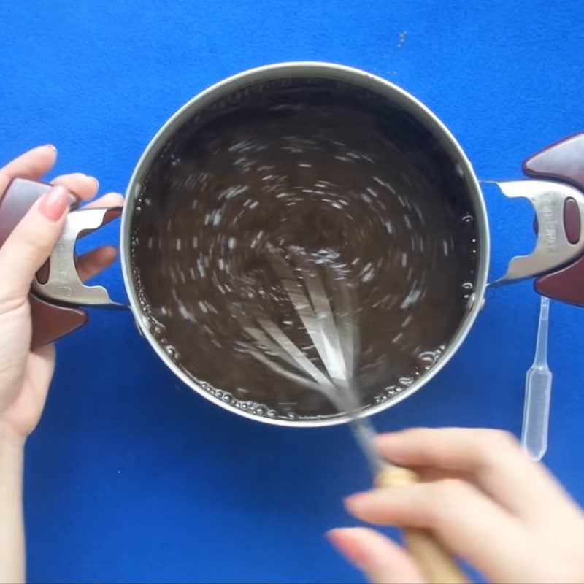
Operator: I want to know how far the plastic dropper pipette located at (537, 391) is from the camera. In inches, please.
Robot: Somewhere near 23.4 inches.
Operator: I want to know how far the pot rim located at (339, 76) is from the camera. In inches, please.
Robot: Somewhere near 21.1 inches.
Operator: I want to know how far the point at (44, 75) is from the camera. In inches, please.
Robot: Somewhere near 23.9 inches.
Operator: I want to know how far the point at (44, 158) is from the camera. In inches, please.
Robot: Somewhere near 22.7 inches.
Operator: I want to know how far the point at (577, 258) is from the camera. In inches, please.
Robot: Somewhere near 20.3 inches.
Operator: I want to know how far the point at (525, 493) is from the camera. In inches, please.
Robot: Somewhere near 17.8 inches.
